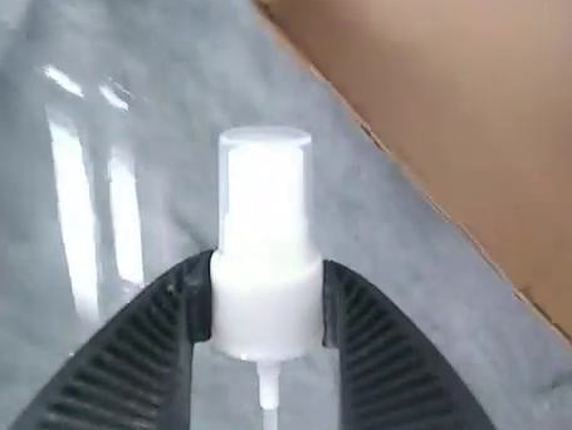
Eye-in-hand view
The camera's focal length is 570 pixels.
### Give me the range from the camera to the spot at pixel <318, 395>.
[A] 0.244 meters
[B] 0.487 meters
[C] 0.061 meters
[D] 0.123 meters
A

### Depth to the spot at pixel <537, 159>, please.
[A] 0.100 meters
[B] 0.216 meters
B

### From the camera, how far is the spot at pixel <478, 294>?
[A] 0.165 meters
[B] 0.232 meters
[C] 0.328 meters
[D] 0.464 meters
B

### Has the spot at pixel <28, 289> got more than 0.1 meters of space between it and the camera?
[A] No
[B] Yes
B

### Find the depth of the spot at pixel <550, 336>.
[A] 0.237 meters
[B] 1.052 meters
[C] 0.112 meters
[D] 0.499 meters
A

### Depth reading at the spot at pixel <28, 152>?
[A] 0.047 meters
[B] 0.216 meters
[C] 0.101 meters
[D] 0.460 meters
B

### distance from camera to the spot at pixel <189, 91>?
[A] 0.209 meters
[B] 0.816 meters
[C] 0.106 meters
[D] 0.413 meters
A

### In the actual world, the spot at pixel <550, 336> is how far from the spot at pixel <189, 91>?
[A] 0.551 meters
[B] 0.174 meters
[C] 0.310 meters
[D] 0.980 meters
B

